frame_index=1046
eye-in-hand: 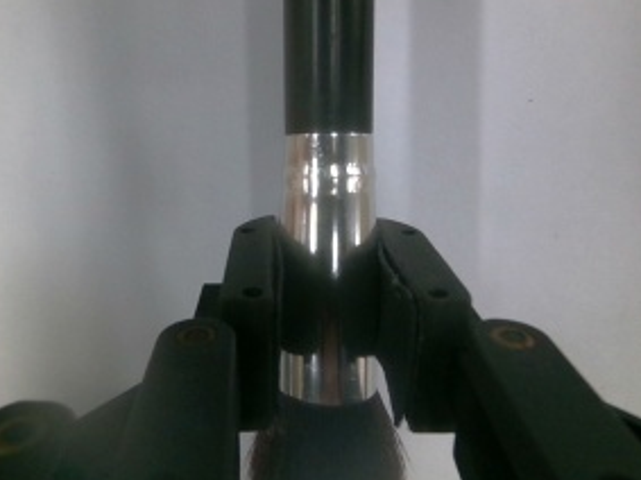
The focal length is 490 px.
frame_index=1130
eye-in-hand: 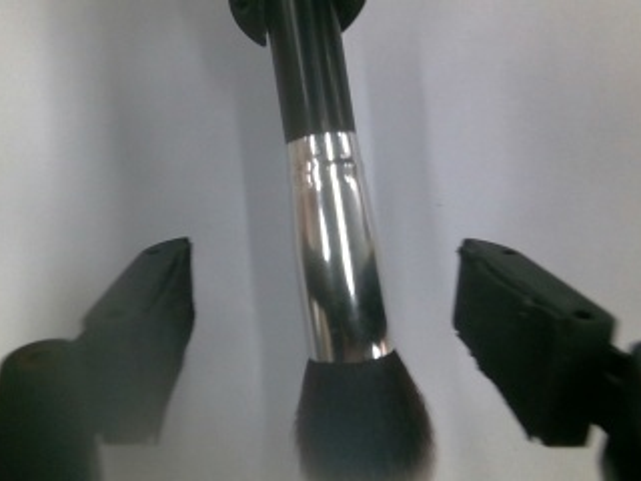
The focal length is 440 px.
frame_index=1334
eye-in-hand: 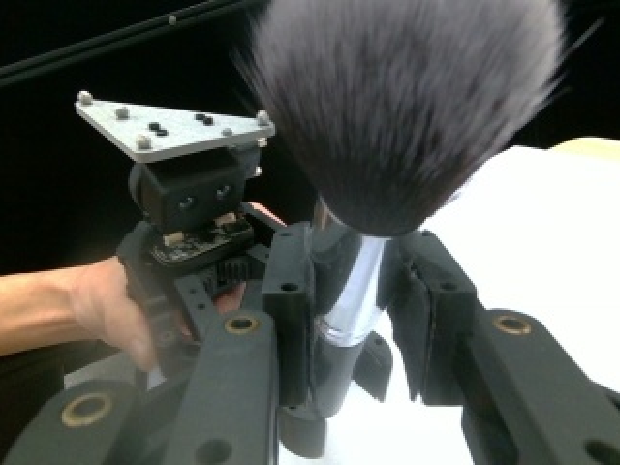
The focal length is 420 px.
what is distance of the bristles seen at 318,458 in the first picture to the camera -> 7.9 centimetres
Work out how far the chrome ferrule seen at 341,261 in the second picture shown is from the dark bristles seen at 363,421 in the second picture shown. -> 3.3 centimetres
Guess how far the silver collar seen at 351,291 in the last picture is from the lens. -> 8.8 centimetres
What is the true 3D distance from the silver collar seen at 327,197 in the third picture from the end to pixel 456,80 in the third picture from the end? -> 8.9 centimetres
